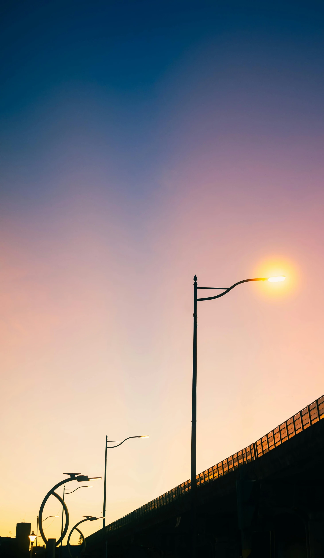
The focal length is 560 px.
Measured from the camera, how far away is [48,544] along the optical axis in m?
20.7

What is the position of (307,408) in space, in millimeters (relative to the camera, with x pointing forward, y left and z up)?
(27250, -7043, -6274)

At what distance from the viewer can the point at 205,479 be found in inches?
1806

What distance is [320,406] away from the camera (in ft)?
85.5

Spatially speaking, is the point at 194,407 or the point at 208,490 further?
the point at 208,490

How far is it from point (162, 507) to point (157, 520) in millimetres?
3977

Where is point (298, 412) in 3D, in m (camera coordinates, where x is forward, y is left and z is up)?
(28.38, -6.91, -6.76)

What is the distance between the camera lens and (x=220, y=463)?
43875mm

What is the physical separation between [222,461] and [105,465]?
34.3 ft

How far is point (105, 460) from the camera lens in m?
48.0

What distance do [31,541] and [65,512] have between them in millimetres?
20088

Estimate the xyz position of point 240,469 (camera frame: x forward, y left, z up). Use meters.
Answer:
(10.84, -1.52, -3.69)

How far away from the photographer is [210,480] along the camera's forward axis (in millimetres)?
44562

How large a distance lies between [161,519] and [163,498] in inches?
113

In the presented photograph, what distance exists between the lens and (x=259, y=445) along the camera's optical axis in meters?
34.8

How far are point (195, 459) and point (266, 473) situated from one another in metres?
17.8

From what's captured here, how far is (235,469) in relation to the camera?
39656mm

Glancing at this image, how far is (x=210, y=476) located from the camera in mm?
45156

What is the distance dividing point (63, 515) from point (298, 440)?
184 ft
